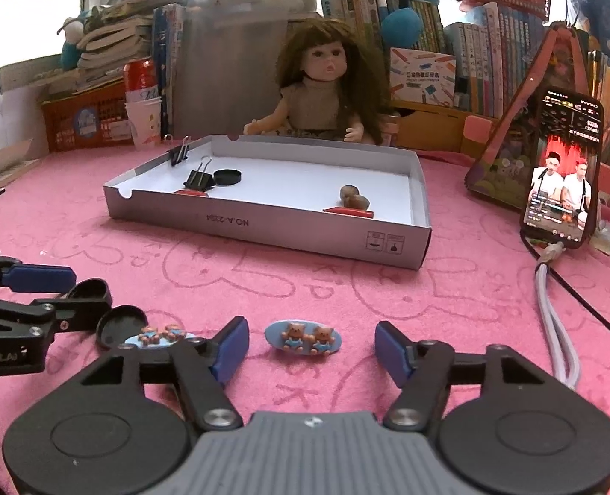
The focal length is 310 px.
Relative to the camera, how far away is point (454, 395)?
12.1 cm

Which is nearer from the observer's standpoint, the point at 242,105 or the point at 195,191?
the point at 195,191

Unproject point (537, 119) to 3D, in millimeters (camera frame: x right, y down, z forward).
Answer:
(243, -136, 250)

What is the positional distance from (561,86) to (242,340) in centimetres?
39.0

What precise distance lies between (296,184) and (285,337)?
0.770ft

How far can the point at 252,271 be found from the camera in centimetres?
21.8

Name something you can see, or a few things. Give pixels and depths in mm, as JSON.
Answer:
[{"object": "grey cardboard tray", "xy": [274, 229], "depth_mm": 236}, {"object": "phone", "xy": [564, 169], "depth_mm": 239}]

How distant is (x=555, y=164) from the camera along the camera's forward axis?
0.245m

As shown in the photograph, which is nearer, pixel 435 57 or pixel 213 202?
pixel 213 202

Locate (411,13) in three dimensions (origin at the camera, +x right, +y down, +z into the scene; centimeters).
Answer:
(17.9, -40.2, 41.5)

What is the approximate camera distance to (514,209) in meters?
0.334

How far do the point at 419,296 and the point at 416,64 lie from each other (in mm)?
440

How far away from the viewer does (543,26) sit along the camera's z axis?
36.3 cm

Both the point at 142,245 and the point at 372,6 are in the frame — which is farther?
the point at 372,6

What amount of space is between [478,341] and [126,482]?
0.603 ft

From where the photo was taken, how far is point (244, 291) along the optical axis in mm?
200

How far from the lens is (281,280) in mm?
211

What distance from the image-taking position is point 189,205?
245 mm
